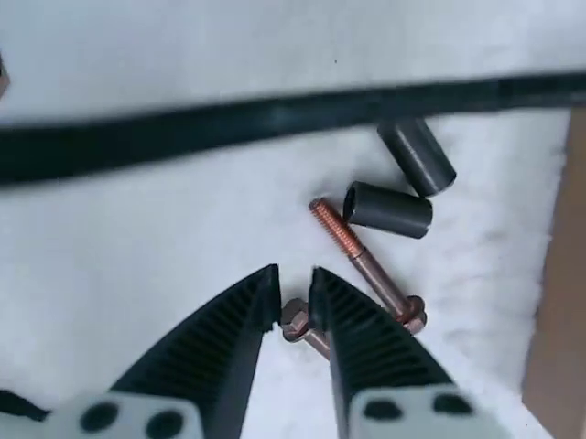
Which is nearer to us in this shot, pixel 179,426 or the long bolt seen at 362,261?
Pixel 179,426.
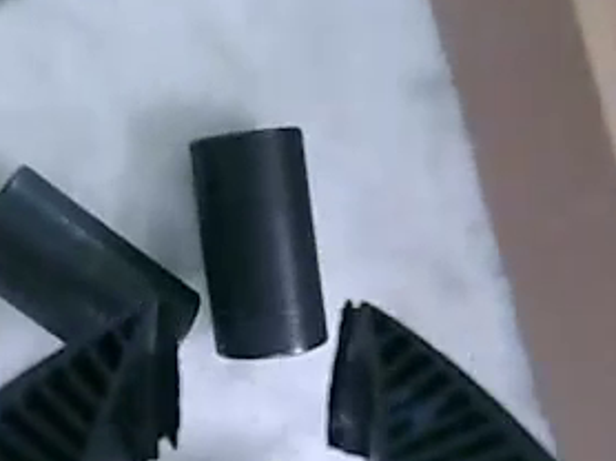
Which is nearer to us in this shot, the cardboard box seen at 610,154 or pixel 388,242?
The cardboard box seen at 610,154.
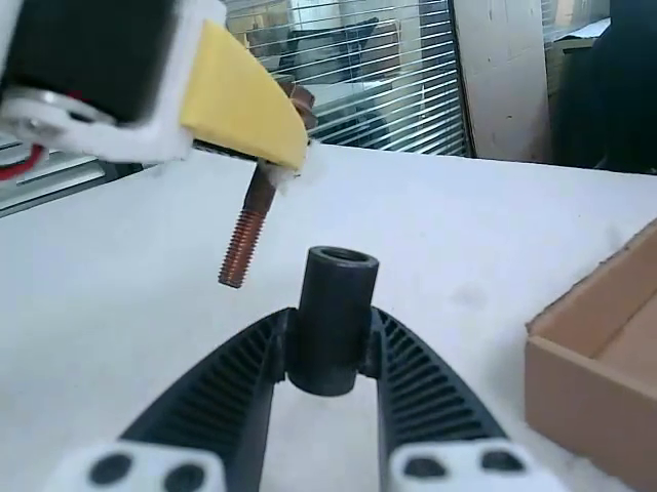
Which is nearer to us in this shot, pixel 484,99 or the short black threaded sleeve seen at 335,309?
The short black threaded sleeve seen at 335,309.
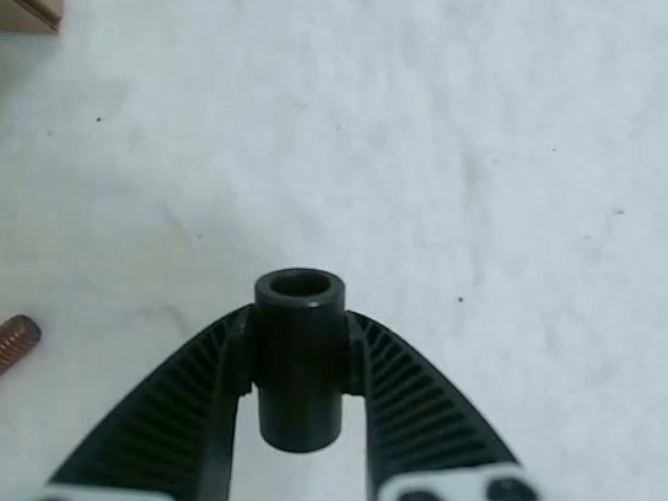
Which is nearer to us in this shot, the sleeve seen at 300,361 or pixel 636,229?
The sleeve seen at 300,361.
